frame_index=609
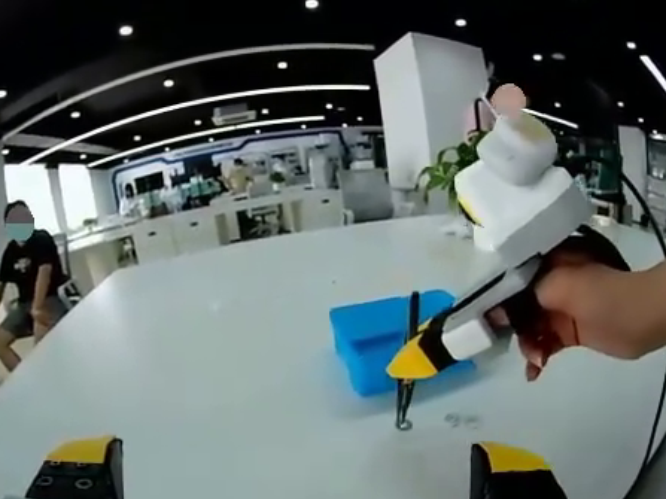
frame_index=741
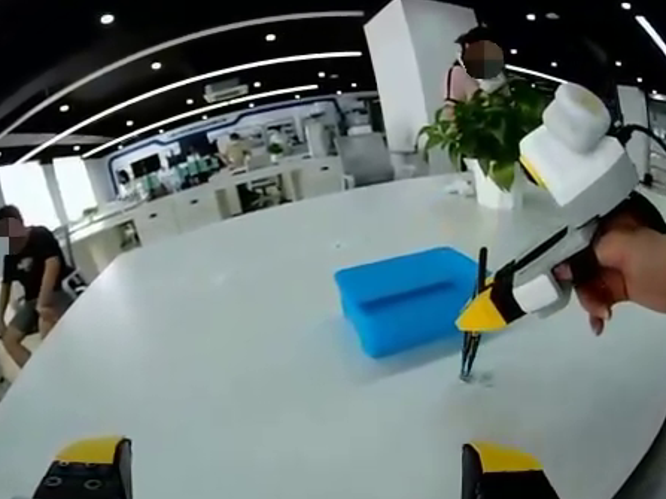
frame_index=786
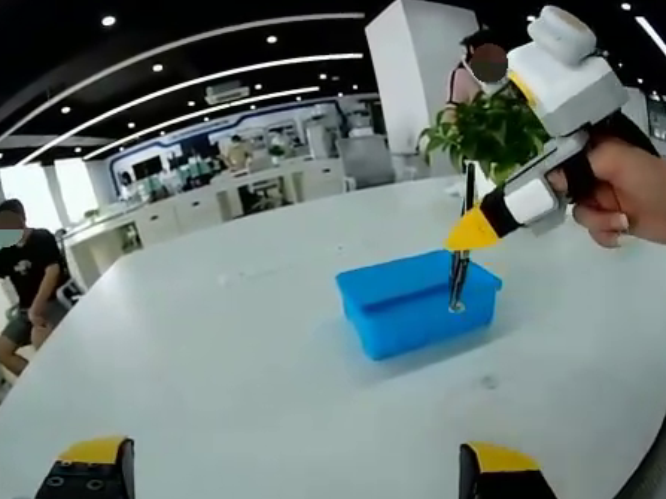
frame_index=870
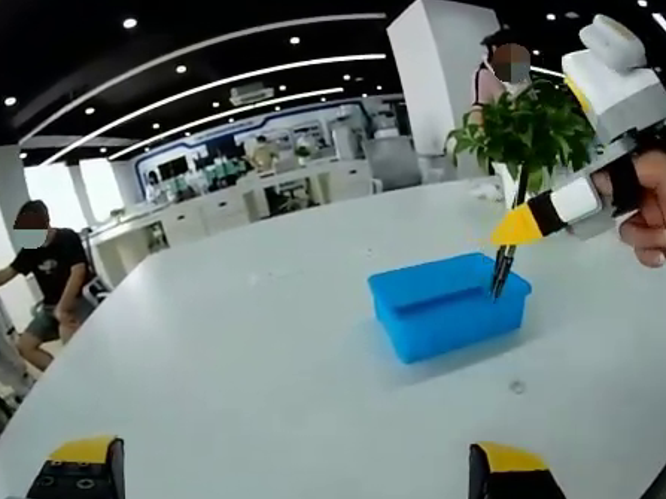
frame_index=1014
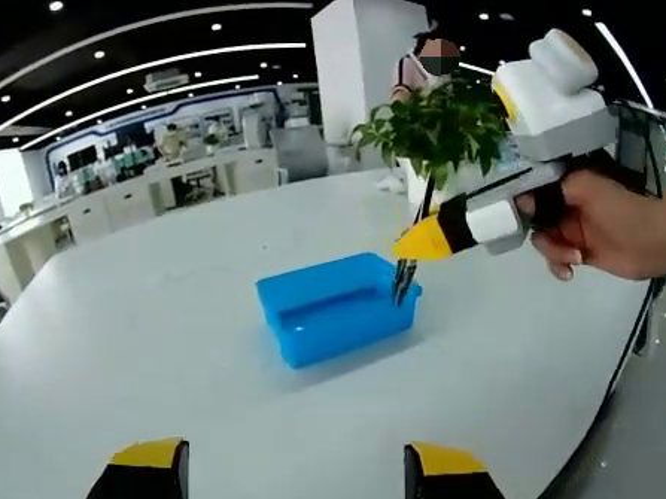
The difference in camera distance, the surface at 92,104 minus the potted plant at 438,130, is 3025 mm.
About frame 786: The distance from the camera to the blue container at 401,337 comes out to 304 mm.
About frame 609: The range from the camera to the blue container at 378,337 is 411 mm.
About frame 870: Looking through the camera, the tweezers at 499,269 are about 233 mm away.
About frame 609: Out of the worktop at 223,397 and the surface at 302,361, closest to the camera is the worktop at 223,397.
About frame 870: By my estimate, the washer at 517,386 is 241 mm from the camera.
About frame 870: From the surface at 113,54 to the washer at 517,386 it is 3715 mm.
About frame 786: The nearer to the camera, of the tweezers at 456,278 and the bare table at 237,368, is the tweezers.
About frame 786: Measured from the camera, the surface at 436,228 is 666 mm away.
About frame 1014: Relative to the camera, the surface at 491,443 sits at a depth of 212 mm.
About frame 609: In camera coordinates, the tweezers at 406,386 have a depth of 237 mm.
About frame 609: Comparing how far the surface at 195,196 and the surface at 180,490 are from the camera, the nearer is the surface at 180,490.
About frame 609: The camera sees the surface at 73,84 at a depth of 2204 mm.
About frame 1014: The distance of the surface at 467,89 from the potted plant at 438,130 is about 174 mm.
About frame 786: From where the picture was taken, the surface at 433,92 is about 2792 mm away.
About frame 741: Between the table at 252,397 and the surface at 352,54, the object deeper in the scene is the surface at 352,54.
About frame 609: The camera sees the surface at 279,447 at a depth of 243 mm.
